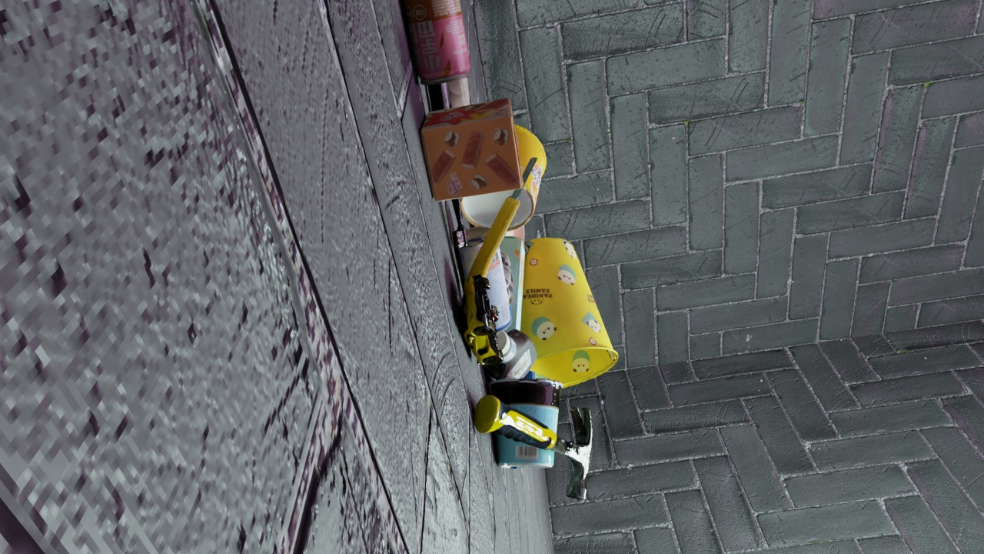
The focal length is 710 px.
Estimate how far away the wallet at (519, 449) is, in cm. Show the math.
Opposite edges: (528, 373), (533, 457)
Actual size across the view: about 13.4 cm
Size in the image = sqrt((533 - 528)^2 + (457 - 373)^2) = 84 px
Depth = focal length * actual size / size in the image = 710 * 13.4 / 84 = 113.3 cm
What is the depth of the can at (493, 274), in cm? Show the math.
Opposite edges: (477, 227), (503, 330)
Actual size across the view: about 13.7 cm
Size in the image = sqrt((503 - 477)^2 + (330 - 227)^2) = 106 px
Depth = focal length * actual size / size in the image = 710 * 13.7 / 106 = 91.8 cm
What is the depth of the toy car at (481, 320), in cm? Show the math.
Opposite edges: (476, 275), (485, 366)
Actual size across the view: about 10.6 cm
Size in the image = sqrt((485 - 476)^2 + (366 - 275)^2) = 91 px
Depth = focal length * actual size / size in the image = 710 * 10.6 / 91 = 82.7 cm
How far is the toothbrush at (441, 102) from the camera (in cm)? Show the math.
Opposite edges: (445, 83), (463, 229)
Actual size across the view: about 17.6 cm
Size in the image = sqrt((463 - 445)^2 + (229 - 83)^2) = 147 px
Depth = focal length * actual size / size in the image = 710 * 17.6 / 147 = 85.0 cm
